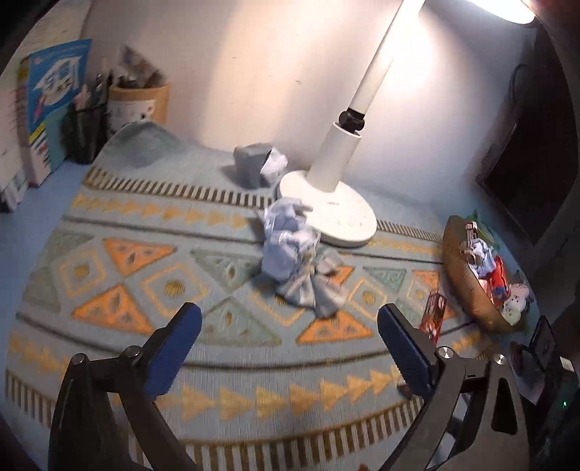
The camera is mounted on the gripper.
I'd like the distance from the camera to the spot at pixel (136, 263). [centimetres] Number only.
17.2
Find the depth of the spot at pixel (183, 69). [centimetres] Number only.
23.4
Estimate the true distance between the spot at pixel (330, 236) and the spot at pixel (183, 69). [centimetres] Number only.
33.3
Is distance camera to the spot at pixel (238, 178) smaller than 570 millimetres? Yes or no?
Yes.
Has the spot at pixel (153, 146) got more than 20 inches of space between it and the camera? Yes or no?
No.
